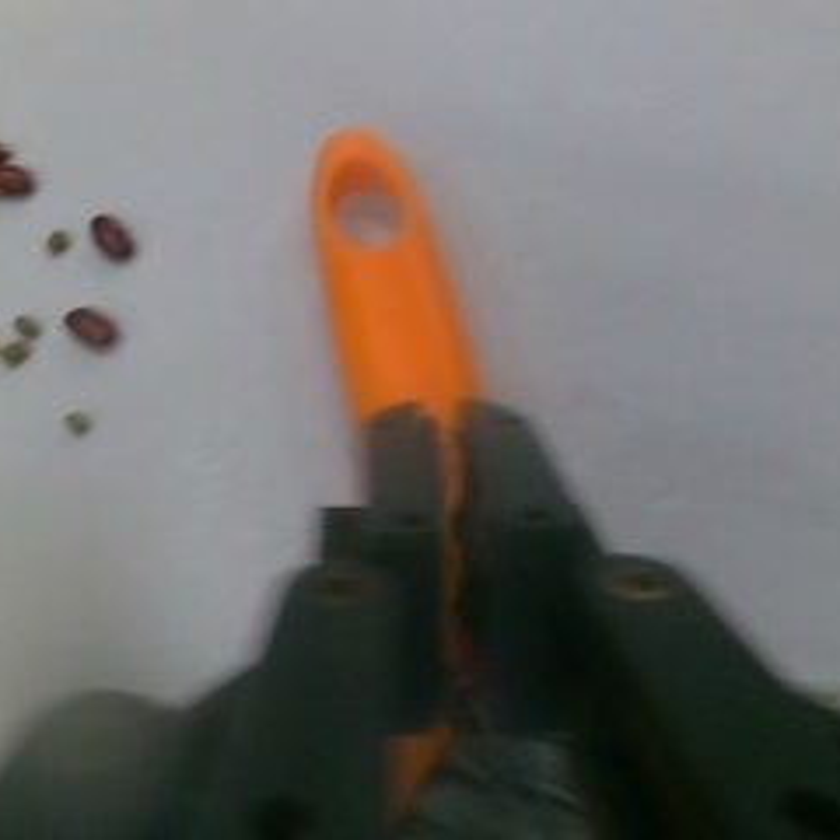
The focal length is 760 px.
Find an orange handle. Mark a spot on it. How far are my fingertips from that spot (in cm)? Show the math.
Where the fingertips would meet: at (432, 476), depth: about 11.2 cm
Orange handle: at (397, 327), depth: about 13.6 cm
Forward = object depth - fingertip depth = 13.6 - 11.2 = 2.4 cm
Right of the fingertips: about -0.4 cm
Down from the fingertips: about -2.5 cm
Total distance = sqrt(forward^2 + right^2 + down^2) = sqrt(2.4^2 + (-0.4)^2 + (-2.5)^2) = 3.5 cm
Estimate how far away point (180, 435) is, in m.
0.15
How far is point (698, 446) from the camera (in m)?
0.14
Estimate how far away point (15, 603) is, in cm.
14.2
